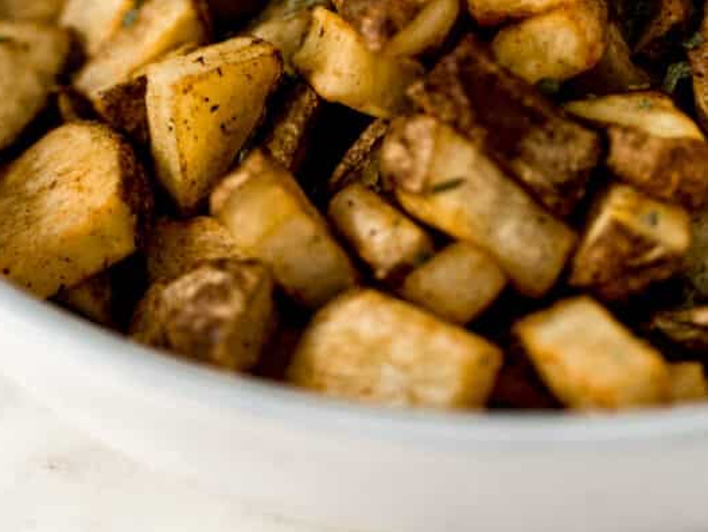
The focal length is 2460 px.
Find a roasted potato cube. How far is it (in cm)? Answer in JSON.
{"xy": [391, 354], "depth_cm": 36.1}
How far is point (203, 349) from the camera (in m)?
0.361
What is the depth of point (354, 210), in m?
0.383
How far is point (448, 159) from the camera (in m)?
0.371
